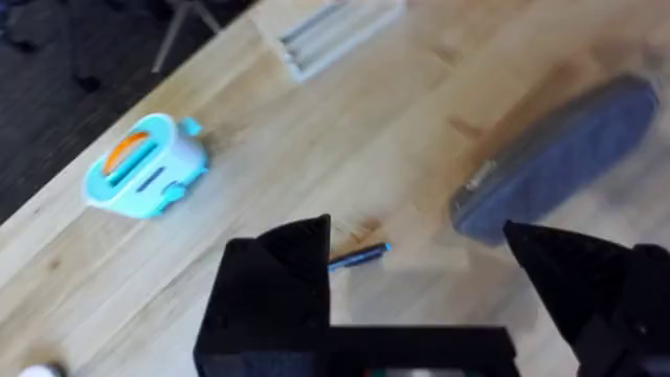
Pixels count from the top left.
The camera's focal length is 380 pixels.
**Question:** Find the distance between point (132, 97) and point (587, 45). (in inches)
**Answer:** It's about 69.0 inches.

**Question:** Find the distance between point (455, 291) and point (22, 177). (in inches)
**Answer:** It's about 81.1 inches.

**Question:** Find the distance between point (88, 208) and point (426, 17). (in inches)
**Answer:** It's about 21.8 inches.

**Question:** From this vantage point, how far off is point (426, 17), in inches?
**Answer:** It's roughly 20.1 inches from the lens.

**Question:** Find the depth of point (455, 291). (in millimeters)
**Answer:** 420 millimeters.

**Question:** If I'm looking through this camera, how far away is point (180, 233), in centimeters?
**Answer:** About 51.6 centimeters from the camera.

